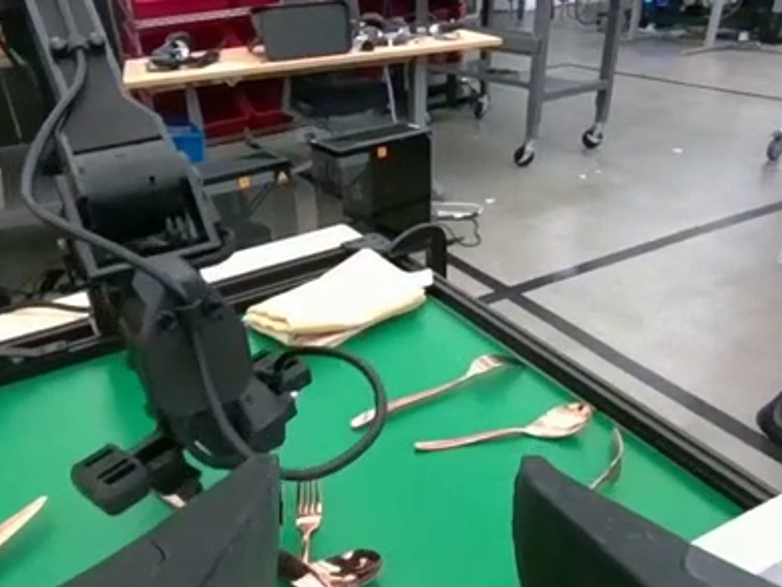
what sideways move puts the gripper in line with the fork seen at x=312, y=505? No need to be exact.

left 1 inch

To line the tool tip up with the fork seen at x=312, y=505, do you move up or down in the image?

down

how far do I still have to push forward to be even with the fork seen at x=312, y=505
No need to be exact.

14 inches

